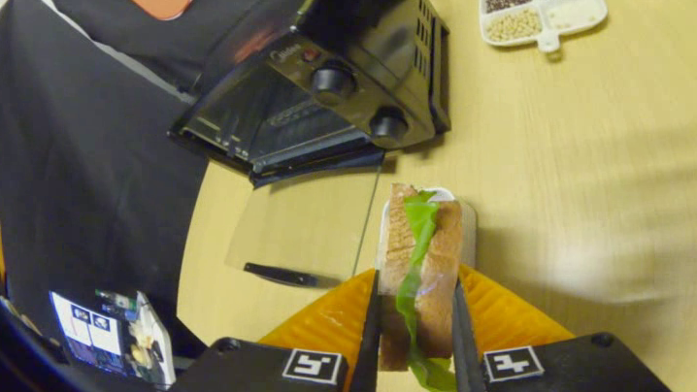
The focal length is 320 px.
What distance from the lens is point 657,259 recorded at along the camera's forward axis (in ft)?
0.410

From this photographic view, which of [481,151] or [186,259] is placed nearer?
[481,151]

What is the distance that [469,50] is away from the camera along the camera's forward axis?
301 mm

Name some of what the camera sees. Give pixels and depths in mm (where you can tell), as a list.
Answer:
- black electric oven (344, 74): 205 mm
- small white plate (441, 194)

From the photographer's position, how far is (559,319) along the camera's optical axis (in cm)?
16.7

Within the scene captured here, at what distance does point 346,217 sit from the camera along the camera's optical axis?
1.176 ft

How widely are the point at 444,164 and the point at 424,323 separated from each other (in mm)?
204

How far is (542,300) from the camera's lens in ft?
0.600

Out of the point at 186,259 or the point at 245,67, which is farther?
the point at 186,259

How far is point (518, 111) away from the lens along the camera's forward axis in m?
0.240

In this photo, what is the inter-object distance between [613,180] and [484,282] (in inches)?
5.87

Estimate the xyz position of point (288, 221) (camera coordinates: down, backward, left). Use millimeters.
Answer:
(44, -442, 87)

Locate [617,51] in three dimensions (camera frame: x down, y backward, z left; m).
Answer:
(-0.141, -0.170, -0.241)

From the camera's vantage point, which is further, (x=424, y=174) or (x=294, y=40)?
(x=424, y=174)

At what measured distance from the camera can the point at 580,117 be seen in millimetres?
194

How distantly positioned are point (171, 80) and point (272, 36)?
973 millimetres

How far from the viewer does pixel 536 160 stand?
21.7cm

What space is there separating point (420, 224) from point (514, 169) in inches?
5.97
